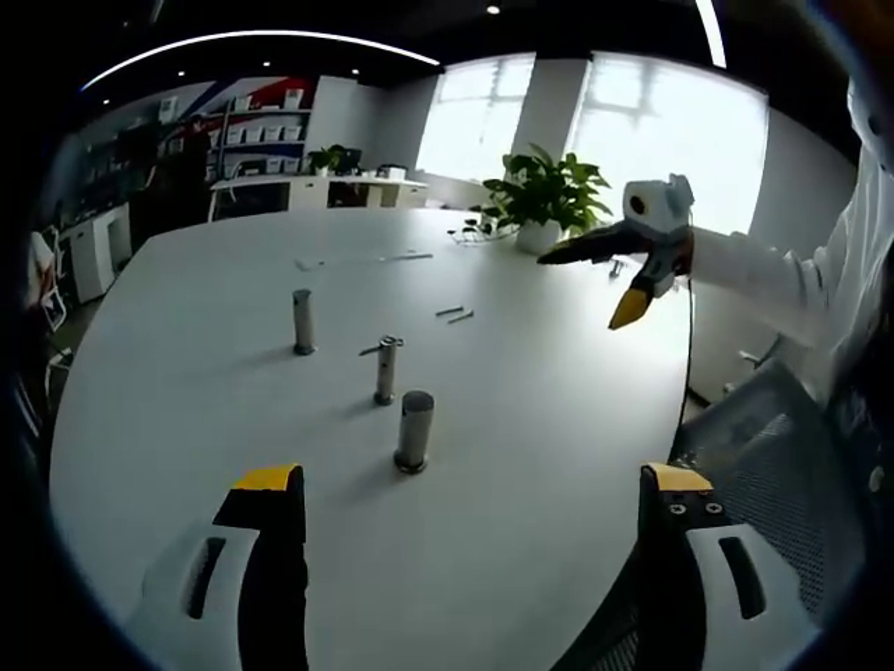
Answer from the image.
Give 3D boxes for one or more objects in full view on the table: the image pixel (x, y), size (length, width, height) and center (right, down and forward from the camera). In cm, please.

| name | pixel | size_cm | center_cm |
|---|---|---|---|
| metal cylinder | [416, 411] | [2.0, 1.7, 6.5] | [-2.3, 6.8, 18.9] |

